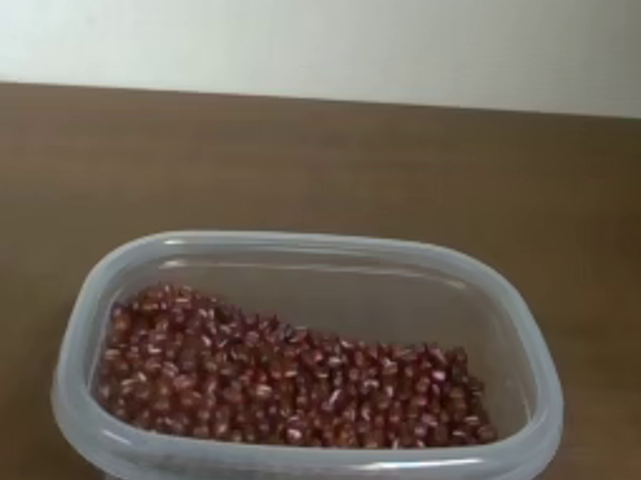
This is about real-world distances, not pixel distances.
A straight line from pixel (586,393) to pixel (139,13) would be 40.7 cm long.
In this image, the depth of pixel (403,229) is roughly 48.5 cm.
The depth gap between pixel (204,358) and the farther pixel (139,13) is 30.3 cm.
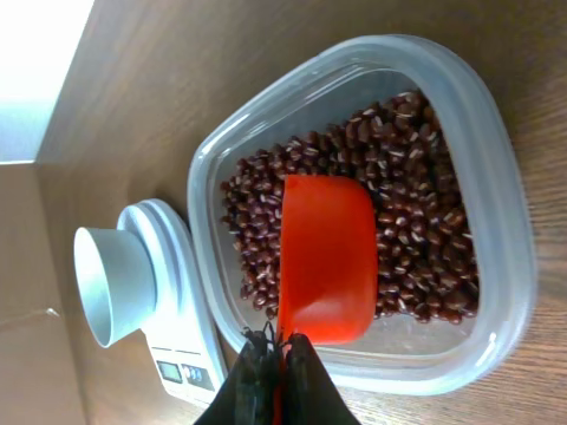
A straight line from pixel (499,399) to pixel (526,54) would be 15.0 cm long.
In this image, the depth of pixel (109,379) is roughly 73.8 cm.
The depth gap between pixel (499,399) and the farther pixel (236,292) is 3.9 cm.
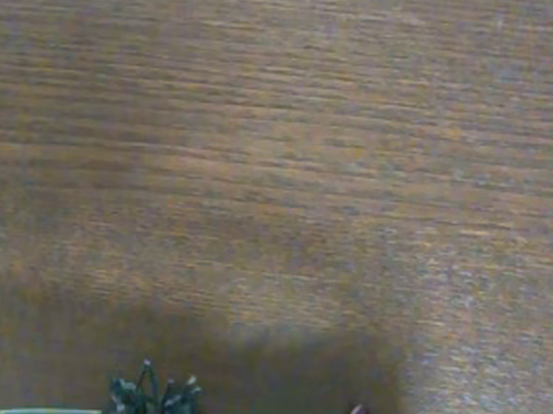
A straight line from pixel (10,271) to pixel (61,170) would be 3.7 cm long.
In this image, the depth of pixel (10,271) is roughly 19.5 cm.
